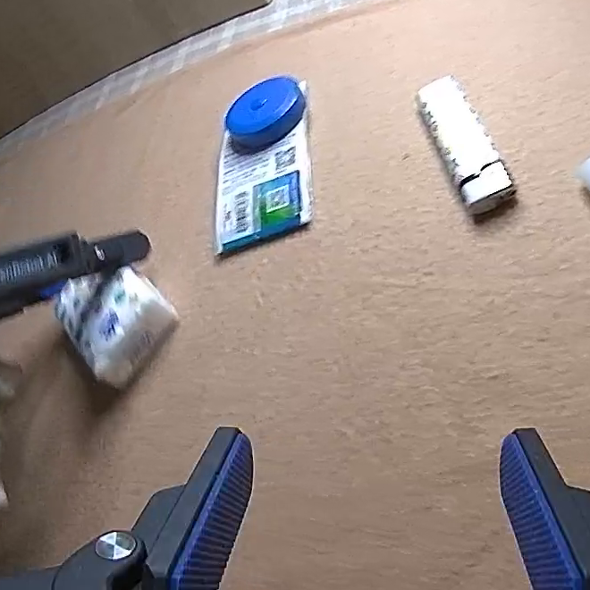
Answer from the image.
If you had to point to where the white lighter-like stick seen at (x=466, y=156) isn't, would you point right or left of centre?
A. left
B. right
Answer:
A
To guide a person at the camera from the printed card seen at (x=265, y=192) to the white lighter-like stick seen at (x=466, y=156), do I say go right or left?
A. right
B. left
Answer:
A
